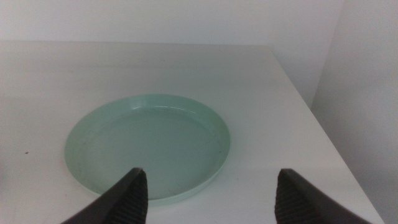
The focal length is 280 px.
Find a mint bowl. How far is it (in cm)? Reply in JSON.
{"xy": [149, 144], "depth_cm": 34.2}
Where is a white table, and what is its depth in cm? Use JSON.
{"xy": [260, 81], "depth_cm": 48.6}
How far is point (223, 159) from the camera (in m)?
0.315
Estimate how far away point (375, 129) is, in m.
0.479
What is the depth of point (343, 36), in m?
0.580
